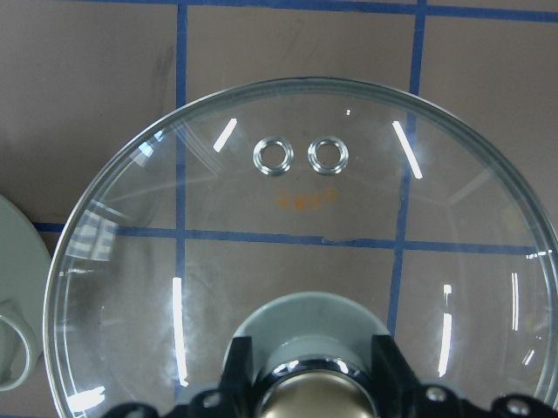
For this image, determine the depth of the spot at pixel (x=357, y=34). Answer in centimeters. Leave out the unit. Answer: 39.9
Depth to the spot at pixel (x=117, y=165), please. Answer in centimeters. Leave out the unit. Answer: 18.0
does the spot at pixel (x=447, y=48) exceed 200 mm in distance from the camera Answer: yes
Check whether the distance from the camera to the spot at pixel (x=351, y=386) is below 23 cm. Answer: yes
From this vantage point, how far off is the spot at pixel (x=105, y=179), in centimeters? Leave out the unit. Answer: 17.9
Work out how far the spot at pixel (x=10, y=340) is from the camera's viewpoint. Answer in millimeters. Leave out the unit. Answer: 392
